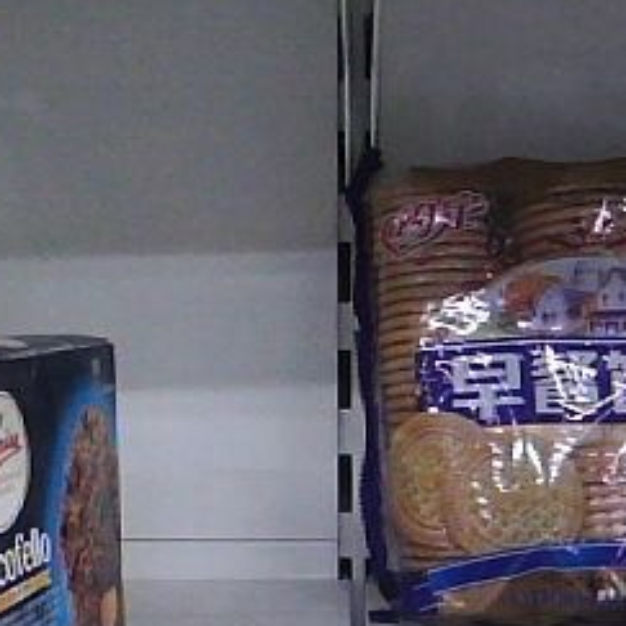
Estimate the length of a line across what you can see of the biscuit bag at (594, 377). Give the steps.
True size ≈ 17.6 cm
Endpoints: (583, 167), (607, 617)
Size in pixels = sqrt((607 - 583)^2 + (617 - 167)^2) = 451 px
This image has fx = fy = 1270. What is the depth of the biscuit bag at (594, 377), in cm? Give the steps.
Depth = focal length * true size / size in pixels = 1270 * 17.6 / 451 = 49.6 cm
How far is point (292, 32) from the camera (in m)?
0.57
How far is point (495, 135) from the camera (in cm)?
55.6
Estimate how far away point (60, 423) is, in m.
0.39
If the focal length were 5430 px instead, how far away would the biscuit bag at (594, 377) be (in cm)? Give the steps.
Depth = focal length * true size / size in pixels = 5430 * 17.6 / 451 = 211.9 cm
